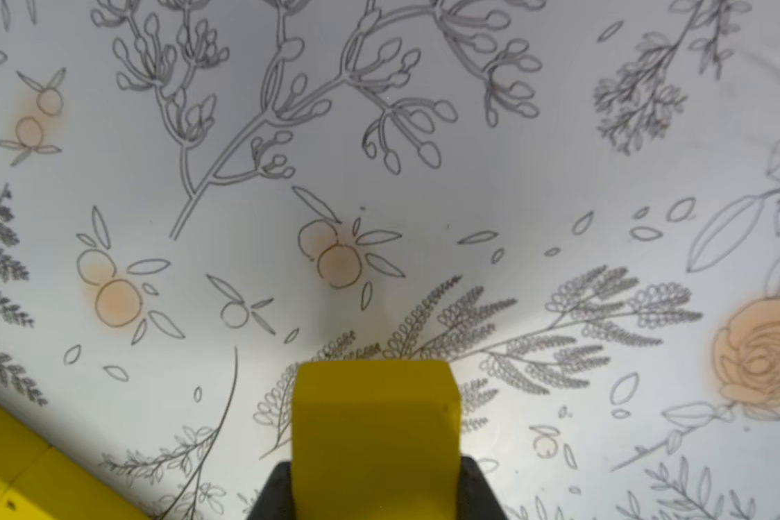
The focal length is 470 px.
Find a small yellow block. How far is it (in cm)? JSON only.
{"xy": [375, 419], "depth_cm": 8.1}
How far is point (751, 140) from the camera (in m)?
0.10
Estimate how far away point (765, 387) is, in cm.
11.3
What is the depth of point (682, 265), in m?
0.11
